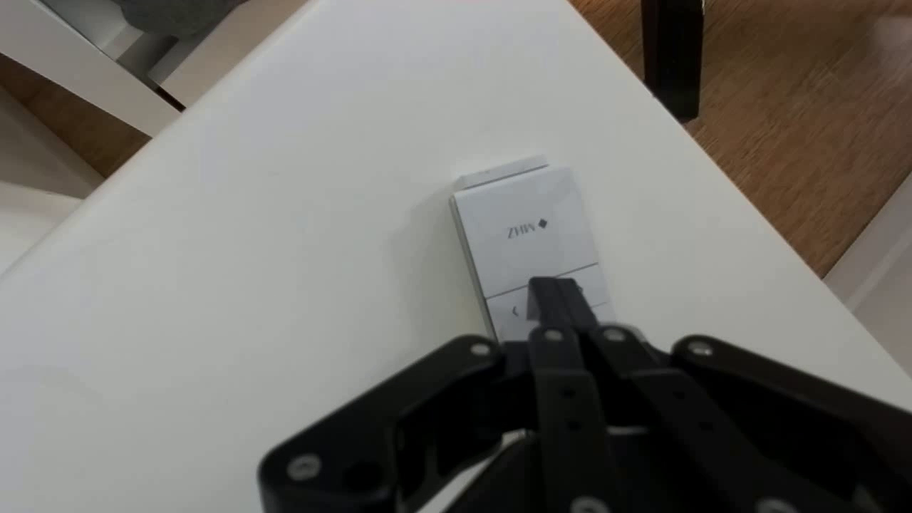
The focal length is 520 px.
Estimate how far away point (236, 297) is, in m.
0.175
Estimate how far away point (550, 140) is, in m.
0.192
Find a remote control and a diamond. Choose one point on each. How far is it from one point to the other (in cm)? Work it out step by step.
Remote control: pixel (531, 251), depth ≈ 17.5 cm
Diamond: pixel (542, 224), depth ≈ 17.6 cm
Difference in the image plane ≈ 1.0 cm
Depth difference = 17.6 - 17.5 = 0.1 cm
Distance = √(difference in the image plane² + depth difference²) = √(1.0² + 0.1²) = 1.0 cm
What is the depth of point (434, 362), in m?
0.115
